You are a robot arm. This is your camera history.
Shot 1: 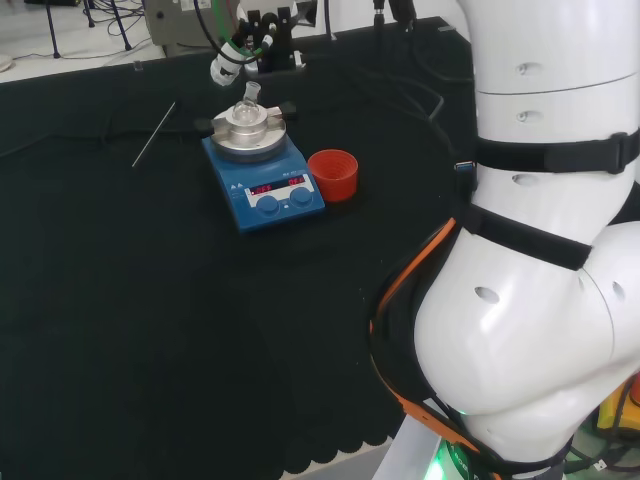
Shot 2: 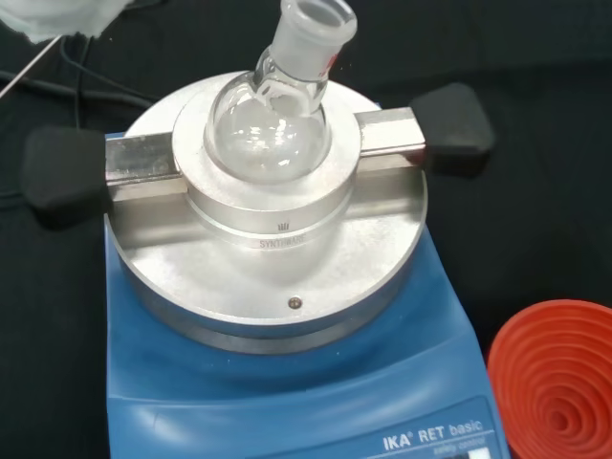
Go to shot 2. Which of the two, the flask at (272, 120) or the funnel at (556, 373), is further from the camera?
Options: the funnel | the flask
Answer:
the funnel
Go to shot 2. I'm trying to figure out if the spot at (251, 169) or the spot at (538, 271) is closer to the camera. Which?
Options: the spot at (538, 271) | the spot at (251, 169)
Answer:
the spot at (251, 169)
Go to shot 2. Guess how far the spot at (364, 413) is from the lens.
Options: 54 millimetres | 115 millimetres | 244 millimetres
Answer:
244 millimetres
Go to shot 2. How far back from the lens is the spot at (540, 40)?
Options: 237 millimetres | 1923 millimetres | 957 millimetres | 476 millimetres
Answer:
476 millimetres
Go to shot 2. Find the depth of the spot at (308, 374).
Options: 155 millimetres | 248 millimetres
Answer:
248 millimetres
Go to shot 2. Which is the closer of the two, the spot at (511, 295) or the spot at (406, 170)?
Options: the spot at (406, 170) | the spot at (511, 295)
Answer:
the spot at (406, 170)
